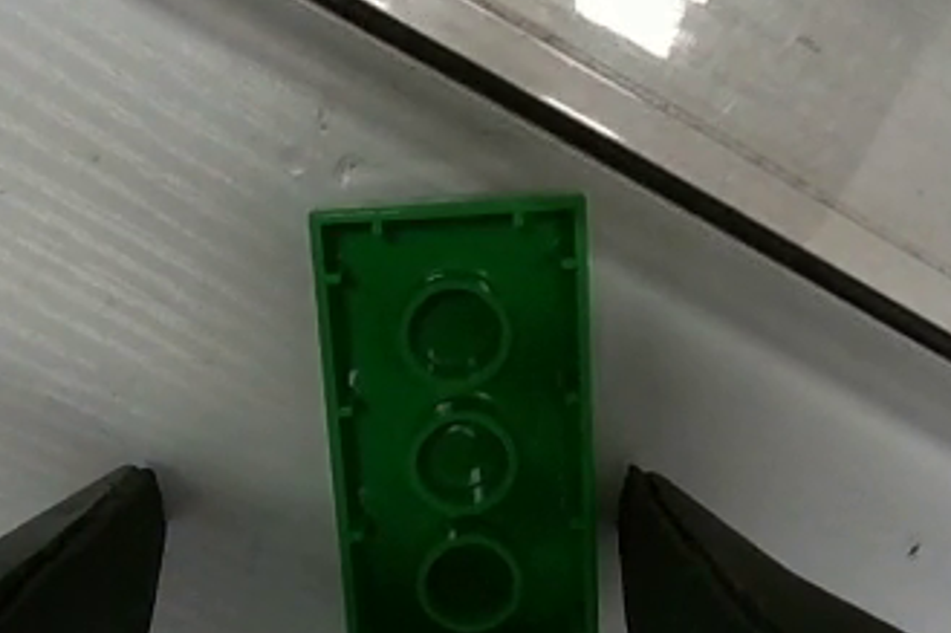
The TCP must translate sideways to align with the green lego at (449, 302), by 0.8 cm right.
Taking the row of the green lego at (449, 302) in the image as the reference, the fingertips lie below it.
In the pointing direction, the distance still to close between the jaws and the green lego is 1.1 cm.
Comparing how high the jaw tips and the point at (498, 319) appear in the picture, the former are lower.
